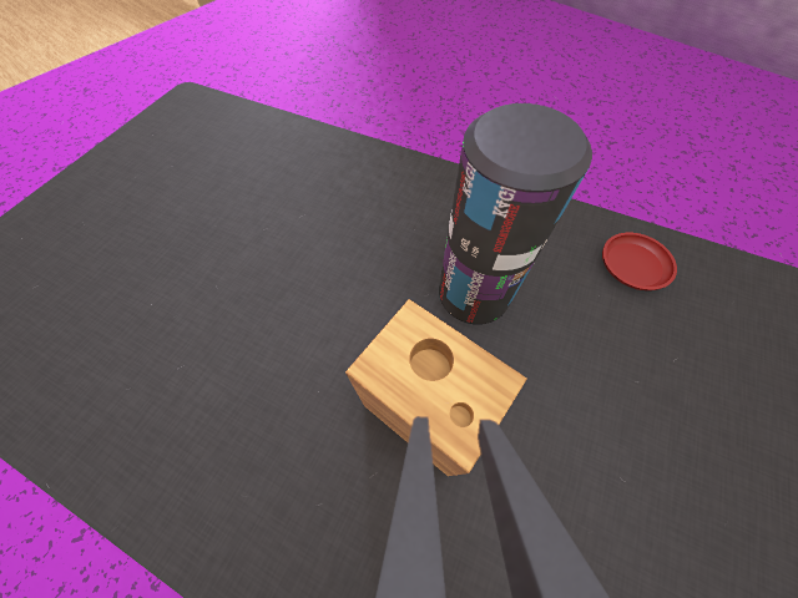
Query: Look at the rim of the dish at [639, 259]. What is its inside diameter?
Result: 0.048 metres
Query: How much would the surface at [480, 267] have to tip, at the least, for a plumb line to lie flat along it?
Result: 0°
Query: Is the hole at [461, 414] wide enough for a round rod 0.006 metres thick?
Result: yes
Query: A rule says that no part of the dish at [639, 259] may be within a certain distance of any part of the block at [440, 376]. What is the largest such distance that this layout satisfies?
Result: 0.141 metres
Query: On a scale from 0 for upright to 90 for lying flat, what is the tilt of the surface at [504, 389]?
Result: 90°
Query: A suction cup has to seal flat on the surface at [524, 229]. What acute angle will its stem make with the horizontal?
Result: 0°
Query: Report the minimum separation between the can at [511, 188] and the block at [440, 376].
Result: 0.039 metres
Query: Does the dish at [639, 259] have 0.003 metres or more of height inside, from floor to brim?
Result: yes
